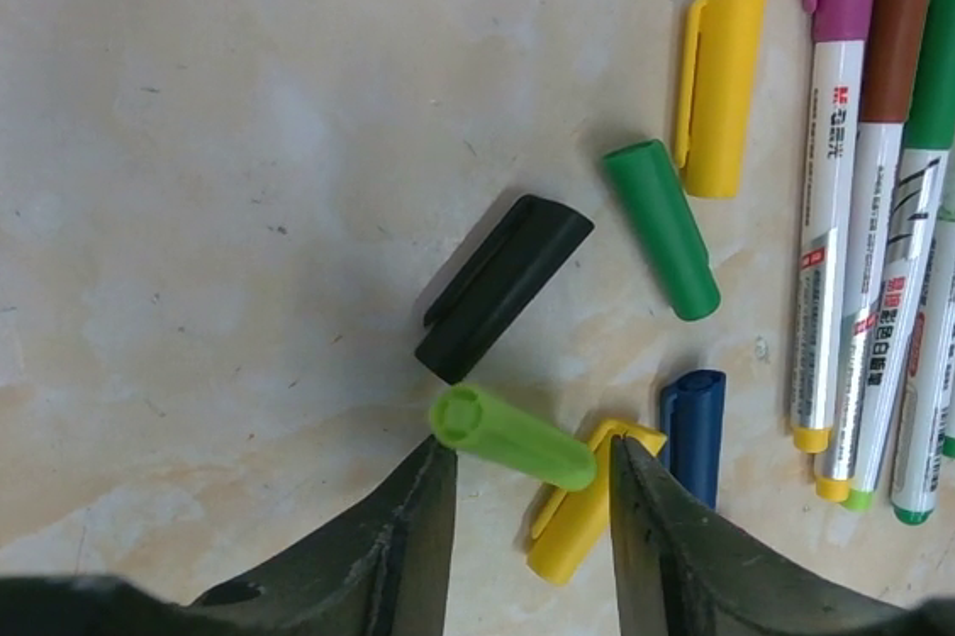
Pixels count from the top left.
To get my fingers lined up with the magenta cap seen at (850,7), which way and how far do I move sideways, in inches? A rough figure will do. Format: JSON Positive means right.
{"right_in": 3}
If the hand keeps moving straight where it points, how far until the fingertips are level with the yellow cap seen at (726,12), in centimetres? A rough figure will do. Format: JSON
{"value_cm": 6}
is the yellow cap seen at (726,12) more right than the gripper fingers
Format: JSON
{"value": true}
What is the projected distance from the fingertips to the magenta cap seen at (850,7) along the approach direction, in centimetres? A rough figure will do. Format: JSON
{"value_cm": 7}
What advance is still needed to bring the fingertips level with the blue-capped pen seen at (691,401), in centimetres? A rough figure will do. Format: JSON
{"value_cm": 2}
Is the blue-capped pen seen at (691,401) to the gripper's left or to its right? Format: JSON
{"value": "right"}
